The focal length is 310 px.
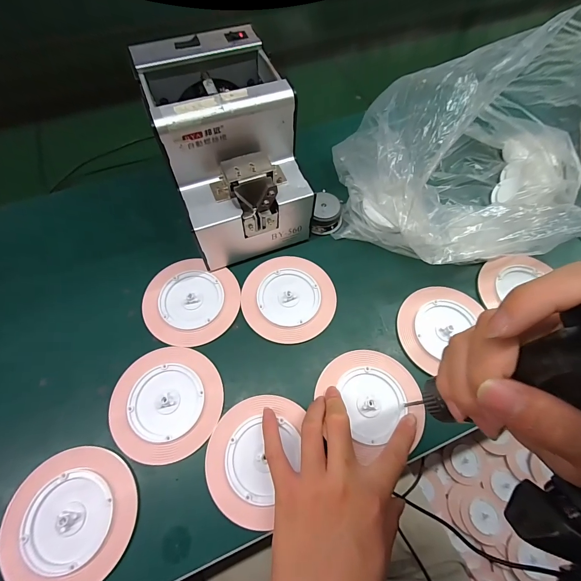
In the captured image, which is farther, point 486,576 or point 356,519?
point 486,576

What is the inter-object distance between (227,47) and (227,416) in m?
0.354

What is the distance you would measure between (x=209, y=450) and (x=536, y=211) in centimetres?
36.8

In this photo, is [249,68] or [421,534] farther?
[421,534]

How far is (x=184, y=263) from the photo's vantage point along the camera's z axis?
359 millimetres

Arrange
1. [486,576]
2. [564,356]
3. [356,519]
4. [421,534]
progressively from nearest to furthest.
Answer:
[564,356], [356,519], [421,534], [486,576]

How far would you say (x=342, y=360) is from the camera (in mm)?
315

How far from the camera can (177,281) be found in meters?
0.347

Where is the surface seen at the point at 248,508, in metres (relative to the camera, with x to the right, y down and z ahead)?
(-0.035, 0.180, 0.259)

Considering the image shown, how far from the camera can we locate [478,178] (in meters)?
0.424

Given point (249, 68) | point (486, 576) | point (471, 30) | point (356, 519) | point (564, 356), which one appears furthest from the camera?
point (471, 30)

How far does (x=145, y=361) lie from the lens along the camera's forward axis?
0.307 meters

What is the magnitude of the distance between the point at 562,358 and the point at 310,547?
0.185 metres

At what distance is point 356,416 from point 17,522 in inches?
11.46

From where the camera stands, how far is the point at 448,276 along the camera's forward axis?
361mm

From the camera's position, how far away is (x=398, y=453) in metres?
0.258

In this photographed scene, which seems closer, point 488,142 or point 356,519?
point 356,519

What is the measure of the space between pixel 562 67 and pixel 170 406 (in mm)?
496

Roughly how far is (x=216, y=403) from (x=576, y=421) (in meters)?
0.257

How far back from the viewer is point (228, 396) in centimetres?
30.1

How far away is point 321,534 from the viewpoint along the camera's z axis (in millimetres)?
206

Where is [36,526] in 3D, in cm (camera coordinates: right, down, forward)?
(-20.4, 18.9, 25.2)

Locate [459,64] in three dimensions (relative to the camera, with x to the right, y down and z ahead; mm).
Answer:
(143, -191, 265)
